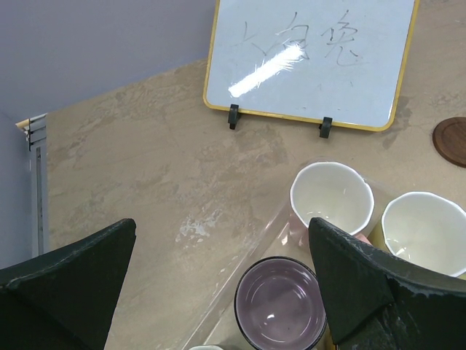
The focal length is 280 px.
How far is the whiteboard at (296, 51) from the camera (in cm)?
43.0
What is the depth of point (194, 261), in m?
0.383
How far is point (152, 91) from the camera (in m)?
0.551
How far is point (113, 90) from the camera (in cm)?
56.8
